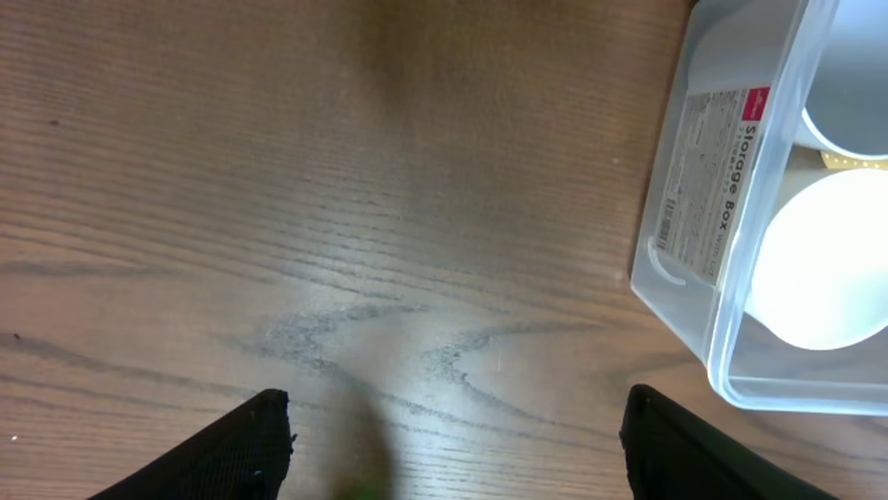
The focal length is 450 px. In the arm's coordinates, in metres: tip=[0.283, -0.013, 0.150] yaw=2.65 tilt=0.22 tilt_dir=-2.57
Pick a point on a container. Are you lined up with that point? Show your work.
Container: at (754, 39)
Spot straight below the gripper: (414, 235)
Error right in the image ≈ 0.134 m
Error up in the image ≈ 0.093 m
Image right, in the arm's axes = (cos(yaw), sin(yaw)) = (cos(2.65), sin(2.65)) = (-0.882, 0.472)
Image up, in the arm's axes = (-sin(yaw), cos(yaw)) = (-0.472, -0.882)
Move = error right · image right + error up · image up = 0.134 · (-0.882, 0.472) + 0.093 · (-0.472, -0.882) = (-0.162, -0.019) m
New position = tip + move = (0.283, -0.013) + (-0.162, -0.019) = (0.121, -0.032) m
Distance to move = √((-0.162)² + (-0.019)²) = 0.163 m
Lined up (within 0.02 m)? 0.163 ≥ 0.02, so no
